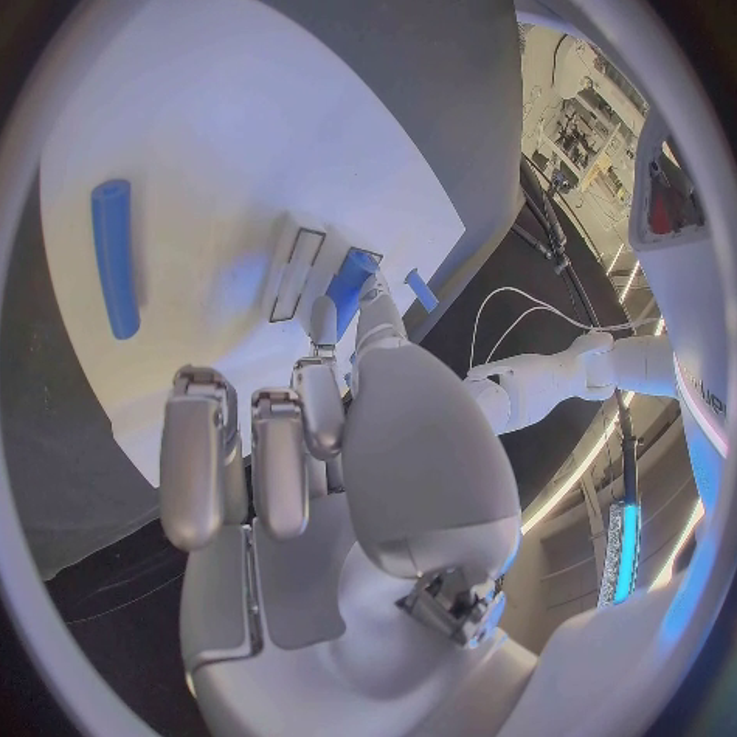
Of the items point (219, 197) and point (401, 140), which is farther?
point (401, 140)

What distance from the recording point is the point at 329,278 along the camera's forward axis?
0.131m

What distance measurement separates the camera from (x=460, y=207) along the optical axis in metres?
0.215

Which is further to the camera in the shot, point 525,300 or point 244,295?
point 525,300

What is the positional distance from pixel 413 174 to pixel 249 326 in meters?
0.147

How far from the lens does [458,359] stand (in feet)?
2.246

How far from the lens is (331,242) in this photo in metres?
0.113

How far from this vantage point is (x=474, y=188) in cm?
20.2

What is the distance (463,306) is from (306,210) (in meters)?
0.667

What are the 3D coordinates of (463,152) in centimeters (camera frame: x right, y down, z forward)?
(8.9, -15.8, 14.3)

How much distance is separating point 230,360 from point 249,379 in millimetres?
38

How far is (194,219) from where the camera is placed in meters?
0.059

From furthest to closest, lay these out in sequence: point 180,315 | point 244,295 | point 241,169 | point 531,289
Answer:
1. point 531,289
2. point 244,295
3. point 180,315
4. point 241,169

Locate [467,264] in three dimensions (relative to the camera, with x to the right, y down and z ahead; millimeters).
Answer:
(235, -195, 441)

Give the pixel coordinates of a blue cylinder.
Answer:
(112, 256)

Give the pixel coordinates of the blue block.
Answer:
(354,281)

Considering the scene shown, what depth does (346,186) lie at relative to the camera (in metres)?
0.103

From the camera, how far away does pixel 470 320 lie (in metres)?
0.651

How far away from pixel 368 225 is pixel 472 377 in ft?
0.970
